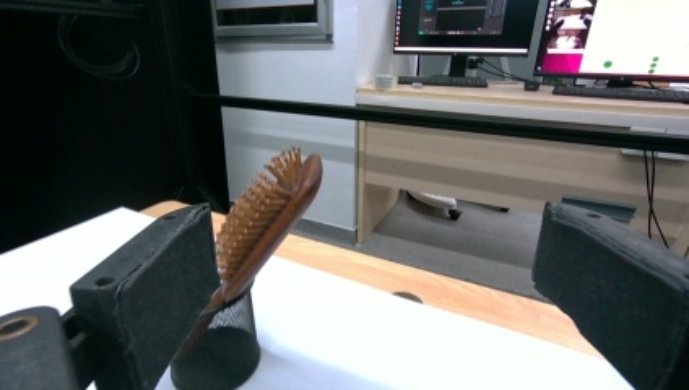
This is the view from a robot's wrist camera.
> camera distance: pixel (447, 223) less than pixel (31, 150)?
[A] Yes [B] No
B
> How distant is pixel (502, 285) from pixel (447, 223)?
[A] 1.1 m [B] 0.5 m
B
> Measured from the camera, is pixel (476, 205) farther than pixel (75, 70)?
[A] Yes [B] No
A
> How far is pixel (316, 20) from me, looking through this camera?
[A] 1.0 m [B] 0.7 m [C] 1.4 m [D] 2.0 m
C
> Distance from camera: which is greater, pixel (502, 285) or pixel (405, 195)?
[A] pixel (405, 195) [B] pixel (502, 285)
A
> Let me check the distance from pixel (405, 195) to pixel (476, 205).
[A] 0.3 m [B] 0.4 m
B
